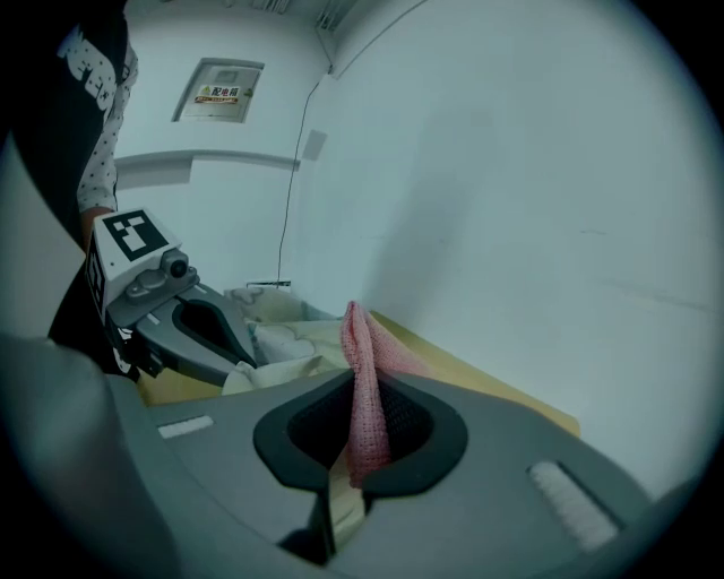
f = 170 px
From where the picture was taken, point (253, 219) is about 89 cm away.
From where the picture was taken, point (287, 161) is about 86 cm away.
From where the picture was taken, the pink cloth at (360, 338) is about 10 cm away.
From where the picture was taken, point (303, 216) is about 99 cm away.
From where the picture was taken, point (480, 173) is about 27 cm away.
From where the picture was taken, point (309, 179) is about 95 cm away.
Ranking point (269, 191) and point (440, 199) by depth, the farther comes out as point (269, 191).
Measured in 3D, the distance from the pink cloth at (360, 338) to point (480, 173) is 40 cm.
